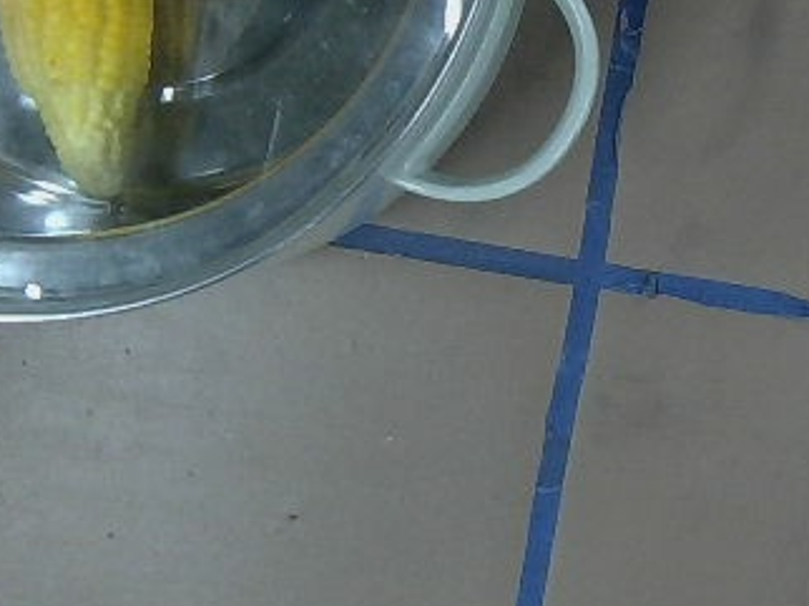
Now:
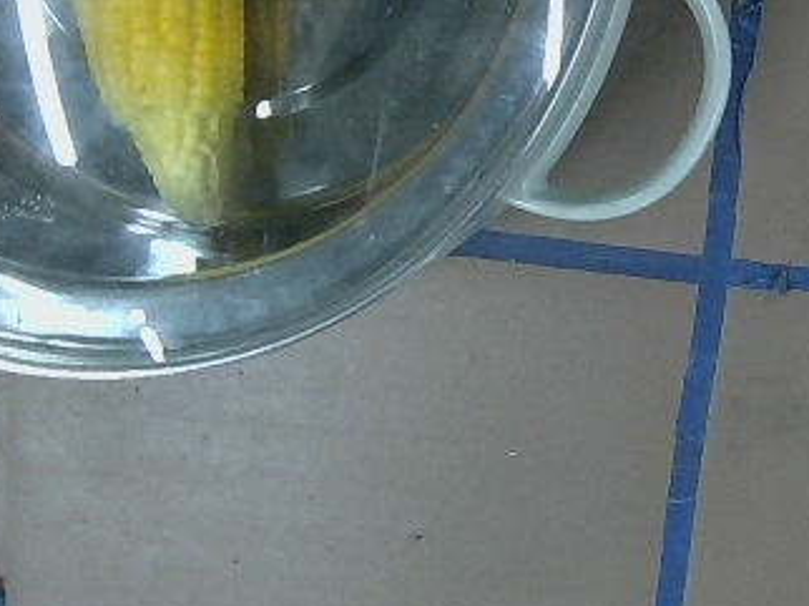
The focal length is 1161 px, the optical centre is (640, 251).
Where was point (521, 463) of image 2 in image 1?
[396, 449]
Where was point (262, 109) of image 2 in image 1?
[166, 93]
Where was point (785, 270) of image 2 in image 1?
[654, 276]
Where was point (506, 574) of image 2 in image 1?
[376, 556]
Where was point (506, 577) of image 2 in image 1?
[376, 559]
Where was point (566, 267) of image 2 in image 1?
[449, 264]
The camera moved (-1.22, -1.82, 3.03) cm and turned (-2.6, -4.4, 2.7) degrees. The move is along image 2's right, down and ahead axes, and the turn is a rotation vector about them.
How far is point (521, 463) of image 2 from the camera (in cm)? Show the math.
Match in image 1: (396, 449)
Lens distortion: small
Without the rotation = (396, 449) rotated by (2.6, 4.4, -2.7) degrees = (497, 402)
Parallax in y = 402 - 463 = -61 px
Pixels from centre = 402 - 251 = 151 px
Depth = (focal length × move down - pixels from centre × move ahead) / parallax = (1161 × (-1.82) - 151 × 3.03) / (-61) = (-2113.02 - 457.53) / (-61) = -2570.55 / (-61) = 42.1 cm
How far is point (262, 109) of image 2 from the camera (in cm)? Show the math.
Match in image 1: (166, 93)
Lens distortion: small
Without the rotation = (166, 93) rotated by (2.6, 4.4, -2.7) degrees = (256, 64)
Parallax in y = 64 - 109 = -45 px
Pixels from centre = 64 - 251 = -187 px
Depth = (focal length × move down - pixels from centre × move ahead) / parallax = (1161 × (-1.82) - (-187) × 3.03) / (-45) = (-2113.02 - (-566.61)) / (-45) = -1546.41 / (-45) = 34.4 cm
